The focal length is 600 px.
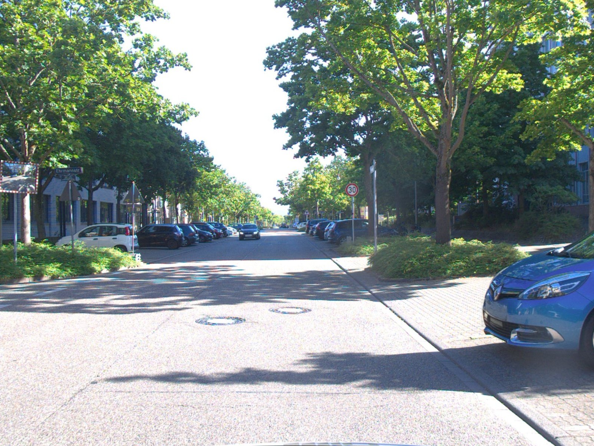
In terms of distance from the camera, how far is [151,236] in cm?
3655

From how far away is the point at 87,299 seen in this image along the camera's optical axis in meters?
12.5

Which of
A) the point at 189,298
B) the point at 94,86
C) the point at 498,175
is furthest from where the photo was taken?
the point at 498,175

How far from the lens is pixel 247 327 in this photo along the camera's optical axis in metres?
9.07

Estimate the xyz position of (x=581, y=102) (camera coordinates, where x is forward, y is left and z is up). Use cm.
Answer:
(1827, -871, 351)

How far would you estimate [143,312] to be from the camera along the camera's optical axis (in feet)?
34.1

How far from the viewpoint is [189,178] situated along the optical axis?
200 ft

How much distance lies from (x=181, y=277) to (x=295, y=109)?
593 inches

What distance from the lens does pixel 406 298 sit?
12.3m

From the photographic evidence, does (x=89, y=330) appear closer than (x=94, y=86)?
Yes

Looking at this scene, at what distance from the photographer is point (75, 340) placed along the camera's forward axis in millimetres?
7959

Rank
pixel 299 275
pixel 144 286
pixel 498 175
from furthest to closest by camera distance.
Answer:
pixel 498 175 → pixel 299 275 → pixel 144 286

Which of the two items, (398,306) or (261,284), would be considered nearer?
(398,306)

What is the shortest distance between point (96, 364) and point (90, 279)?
11284 millimetres

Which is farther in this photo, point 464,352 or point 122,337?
point 122,337

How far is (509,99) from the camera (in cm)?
3363

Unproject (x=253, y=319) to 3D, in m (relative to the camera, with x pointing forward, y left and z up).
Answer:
(9.83, 0.72, -1.50)

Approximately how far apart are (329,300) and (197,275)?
23.0 ft

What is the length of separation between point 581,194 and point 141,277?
1367 inches

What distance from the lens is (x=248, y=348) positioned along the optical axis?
7515 mm

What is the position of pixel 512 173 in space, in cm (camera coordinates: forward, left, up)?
(3185, -1147, 253)

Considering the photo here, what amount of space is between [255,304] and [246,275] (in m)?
6.56

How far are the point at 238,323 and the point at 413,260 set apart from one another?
7.16m
